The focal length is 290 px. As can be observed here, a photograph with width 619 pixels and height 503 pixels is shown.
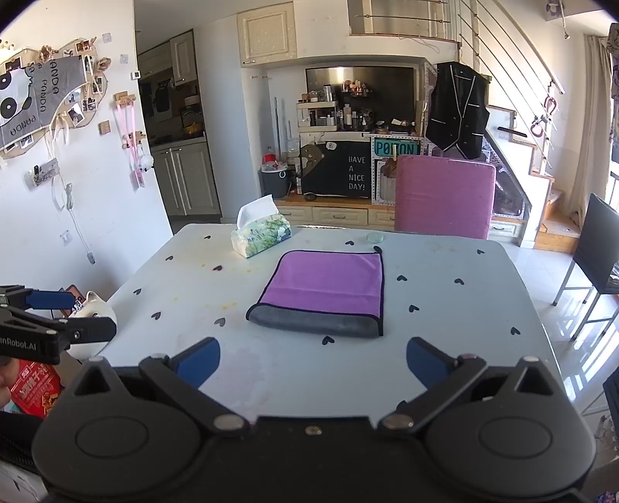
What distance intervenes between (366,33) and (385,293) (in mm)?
1895

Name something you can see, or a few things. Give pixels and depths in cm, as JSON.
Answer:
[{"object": "floor tiles", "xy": [542, 271], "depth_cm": 181.3}]

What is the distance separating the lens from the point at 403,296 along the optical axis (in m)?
0.661

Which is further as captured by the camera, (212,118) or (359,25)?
(212,118)

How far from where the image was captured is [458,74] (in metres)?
1.475

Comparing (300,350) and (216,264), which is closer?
(300,350)

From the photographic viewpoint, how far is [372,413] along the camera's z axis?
1.399ft

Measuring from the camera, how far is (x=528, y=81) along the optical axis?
1341 mm

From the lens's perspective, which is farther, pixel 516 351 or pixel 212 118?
pixel 212 118

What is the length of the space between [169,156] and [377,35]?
216.4 cm

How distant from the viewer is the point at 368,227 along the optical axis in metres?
2.405

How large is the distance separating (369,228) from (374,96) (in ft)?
3.792

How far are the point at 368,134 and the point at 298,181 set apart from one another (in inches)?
30.50

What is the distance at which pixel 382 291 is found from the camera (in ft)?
2.224

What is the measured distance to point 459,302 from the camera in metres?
0.621

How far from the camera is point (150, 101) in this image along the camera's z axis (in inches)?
101.10

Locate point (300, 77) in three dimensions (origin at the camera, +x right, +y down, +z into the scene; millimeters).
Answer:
(-133, -1721, 2188)

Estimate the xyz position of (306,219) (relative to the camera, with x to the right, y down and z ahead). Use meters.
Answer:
(-0.076, -0.428, 2.511)
